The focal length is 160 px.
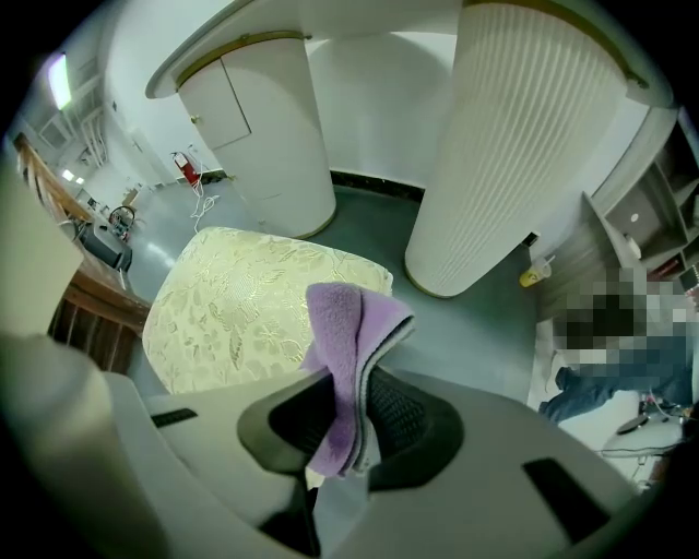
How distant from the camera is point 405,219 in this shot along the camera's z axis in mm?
746

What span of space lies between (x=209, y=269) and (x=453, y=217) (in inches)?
17.03

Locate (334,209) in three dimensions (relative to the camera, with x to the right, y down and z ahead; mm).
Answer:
(-88, -363, 767)

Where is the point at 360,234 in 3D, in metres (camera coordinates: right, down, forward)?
(0.038, -0.220, 0.726)

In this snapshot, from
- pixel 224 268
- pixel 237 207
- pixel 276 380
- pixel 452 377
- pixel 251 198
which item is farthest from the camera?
pixel 237 207

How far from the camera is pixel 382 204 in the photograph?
80.3 cm

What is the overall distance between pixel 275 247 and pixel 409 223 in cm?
70.6

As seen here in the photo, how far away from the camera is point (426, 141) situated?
0.516m

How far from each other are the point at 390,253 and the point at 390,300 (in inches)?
23.58

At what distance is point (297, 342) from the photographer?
130mm

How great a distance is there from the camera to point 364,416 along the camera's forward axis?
0.280ft

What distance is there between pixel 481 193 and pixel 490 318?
51.1 centimetres

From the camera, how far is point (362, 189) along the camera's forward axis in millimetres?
866

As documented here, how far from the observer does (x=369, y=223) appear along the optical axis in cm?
75.1

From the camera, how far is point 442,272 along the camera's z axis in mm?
442

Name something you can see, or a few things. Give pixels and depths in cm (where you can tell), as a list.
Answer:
- seat (240, 317)
- cloth (353, 337): 9.4 cm

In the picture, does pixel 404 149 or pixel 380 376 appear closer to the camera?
pixel 380 376

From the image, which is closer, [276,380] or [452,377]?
[276,380]
